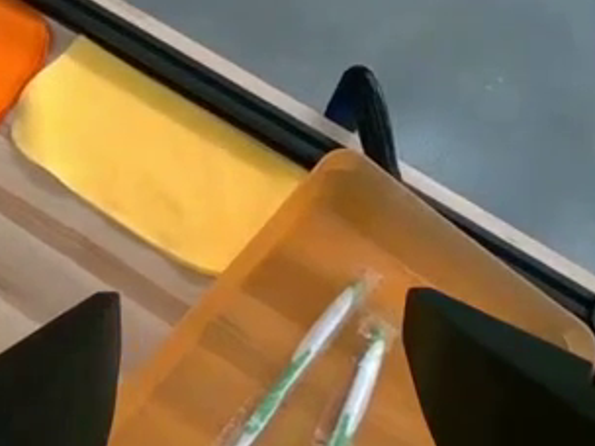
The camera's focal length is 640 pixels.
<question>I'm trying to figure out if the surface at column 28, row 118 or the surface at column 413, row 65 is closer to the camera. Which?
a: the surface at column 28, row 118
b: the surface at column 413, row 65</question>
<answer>a</answer>
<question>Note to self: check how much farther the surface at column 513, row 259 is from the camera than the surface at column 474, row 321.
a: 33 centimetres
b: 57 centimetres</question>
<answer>a</answer>
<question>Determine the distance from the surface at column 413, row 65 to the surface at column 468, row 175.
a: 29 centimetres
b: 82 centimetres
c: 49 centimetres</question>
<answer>a</answer>
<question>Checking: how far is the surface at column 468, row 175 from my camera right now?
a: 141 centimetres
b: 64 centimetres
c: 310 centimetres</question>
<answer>a</answer>
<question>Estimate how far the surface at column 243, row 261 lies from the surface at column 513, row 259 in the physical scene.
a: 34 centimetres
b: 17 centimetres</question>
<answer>b</answer>
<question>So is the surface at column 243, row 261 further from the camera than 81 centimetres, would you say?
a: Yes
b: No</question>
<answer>b</answer>
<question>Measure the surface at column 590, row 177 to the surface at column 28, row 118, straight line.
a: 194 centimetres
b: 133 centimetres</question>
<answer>b</answer>
